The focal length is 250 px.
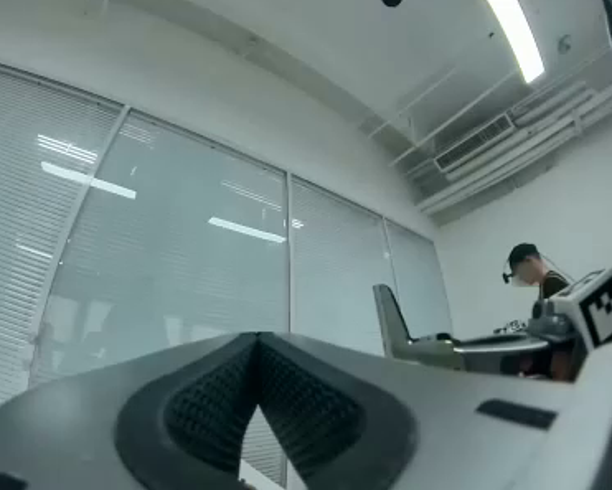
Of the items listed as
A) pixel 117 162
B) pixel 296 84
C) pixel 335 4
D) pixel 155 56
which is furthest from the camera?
pixel 296 84

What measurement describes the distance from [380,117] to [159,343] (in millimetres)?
2865

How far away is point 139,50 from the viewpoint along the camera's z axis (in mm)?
1183

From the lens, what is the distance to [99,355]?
27.65 inches

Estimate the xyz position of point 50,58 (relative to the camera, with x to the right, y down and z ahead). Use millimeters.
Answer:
(-1491, -1090, 725)

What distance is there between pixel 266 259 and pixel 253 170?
1.963 ft

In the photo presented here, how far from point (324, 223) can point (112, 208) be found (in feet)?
4.414

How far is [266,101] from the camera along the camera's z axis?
1.891 metres

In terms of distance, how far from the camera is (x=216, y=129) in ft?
4.680

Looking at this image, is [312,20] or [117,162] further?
[312,20]

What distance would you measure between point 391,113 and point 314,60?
105.3 centimetres

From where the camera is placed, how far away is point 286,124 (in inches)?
76.47

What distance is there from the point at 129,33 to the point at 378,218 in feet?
8.801

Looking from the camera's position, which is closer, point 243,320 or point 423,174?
point 243,320

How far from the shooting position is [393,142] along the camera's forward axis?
9.461 ft

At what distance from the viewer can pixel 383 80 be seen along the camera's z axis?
6.938 ft

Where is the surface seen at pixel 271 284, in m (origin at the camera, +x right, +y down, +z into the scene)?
(-0.181, 0.215, 1.336)

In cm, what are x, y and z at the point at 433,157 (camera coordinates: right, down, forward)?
(164.0, -104.5, 296.7)

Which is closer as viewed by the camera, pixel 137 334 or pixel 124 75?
pixel 137 334

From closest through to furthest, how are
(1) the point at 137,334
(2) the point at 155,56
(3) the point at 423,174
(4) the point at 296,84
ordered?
(1) the point at 137,334, (2) the point at 155,56, (4) the point at 296,84, (3) the point at 423,174

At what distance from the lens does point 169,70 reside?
1.312m

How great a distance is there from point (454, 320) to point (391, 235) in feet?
4.378

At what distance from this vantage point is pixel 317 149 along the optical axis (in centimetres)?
210.1
